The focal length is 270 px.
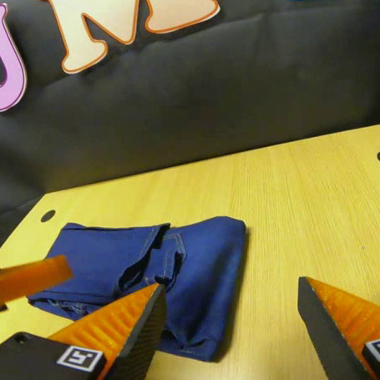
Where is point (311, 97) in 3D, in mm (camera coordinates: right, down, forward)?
(263, -231, 517)

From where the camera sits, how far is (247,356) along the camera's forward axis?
0.24 m

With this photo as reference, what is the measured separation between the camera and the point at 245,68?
0.49 m

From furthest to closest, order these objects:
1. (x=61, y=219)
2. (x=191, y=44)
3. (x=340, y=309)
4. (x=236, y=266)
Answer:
(x=61, y=219) > (x=191, y=44) > (x=236, y=266) > (x=340, y=309)

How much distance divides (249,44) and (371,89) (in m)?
0.31

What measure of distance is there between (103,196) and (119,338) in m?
0.63

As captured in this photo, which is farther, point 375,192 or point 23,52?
point 23,52

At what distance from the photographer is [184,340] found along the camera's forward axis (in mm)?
242

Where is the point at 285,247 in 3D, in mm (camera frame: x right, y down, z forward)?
(134, 94, 357)

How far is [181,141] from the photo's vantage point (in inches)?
25.11

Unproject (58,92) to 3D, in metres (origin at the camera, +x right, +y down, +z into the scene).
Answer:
(-0.342, -0.264, 0.581)

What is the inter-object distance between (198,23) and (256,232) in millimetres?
458

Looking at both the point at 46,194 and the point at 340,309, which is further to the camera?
the point at 46,194

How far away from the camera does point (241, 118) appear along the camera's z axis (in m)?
0.57

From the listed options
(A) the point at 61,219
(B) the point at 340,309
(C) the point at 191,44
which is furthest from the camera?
(A) the point at 61,219

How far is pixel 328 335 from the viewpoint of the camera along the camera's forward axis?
92 millimetres

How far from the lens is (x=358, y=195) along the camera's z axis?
0.37m

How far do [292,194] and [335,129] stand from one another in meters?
0.27

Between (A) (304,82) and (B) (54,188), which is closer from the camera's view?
(A) (304,82)

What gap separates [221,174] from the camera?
0.58 m

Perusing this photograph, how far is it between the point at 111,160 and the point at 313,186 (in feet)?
1.69

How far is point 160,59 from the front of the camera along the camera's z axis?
1.641ft

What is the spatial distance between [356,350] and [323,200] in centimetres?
36.4
